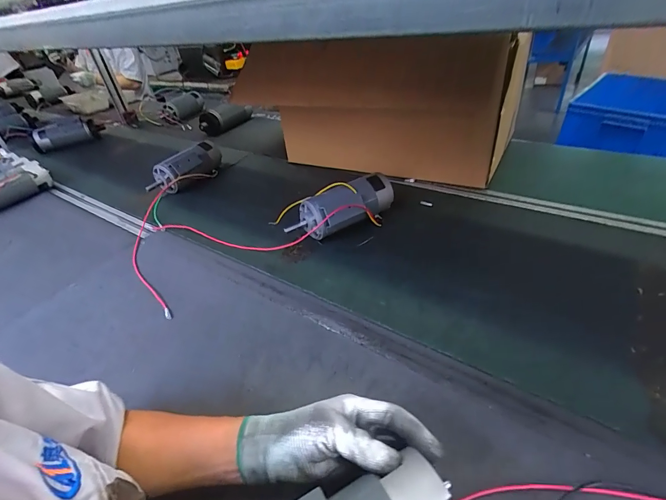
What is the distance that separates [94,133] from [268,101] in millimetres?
1134

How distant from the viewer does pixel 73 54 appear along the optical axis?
215.1cm

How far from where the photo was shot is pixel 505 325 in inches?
19.47

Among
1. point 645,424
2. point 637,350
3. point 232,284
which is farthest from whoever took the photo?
point 232,284

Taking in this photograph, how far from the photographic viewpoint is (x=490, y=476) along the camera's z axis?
1.138 ft

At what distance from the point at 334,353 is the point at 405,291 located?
6.14 inches

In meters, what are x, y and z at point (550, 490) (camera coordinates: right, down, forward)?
(0.204, 0.225, 0.332)

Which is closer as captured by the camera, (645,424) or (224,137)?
(645,424)

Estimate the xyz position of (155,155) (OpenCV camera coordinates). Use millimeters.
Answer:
(-655, -348, 1310)

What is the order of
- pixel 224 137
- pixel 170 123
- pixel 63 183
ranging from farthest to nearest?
pixel 170 123 > pixel 224 137 > pixel 63 183

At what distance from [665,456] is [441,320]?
0.255 metres

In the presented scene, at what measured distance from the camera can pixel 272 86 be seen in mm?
692

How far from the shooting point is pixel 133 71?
2339 mm

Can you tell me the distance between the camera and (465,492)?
1.109ft

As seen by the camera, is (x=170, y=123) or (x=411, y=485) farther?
(x=170, y=123)

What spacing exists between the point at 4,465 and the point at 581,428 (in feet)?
1.567

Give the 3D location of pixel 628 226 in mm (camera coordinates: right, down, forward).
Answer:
(528, -43, 632)

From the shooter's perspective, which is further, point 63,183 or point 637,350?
point 63,183

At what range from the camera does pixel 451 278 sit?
22.64 inches

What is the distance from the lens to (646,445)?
1.159 ft

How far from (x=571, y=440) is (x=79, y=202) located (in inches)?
46.45

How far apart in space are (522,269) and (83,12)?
2.530 ft

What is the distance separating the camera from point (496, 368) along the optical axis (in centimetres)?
44.2
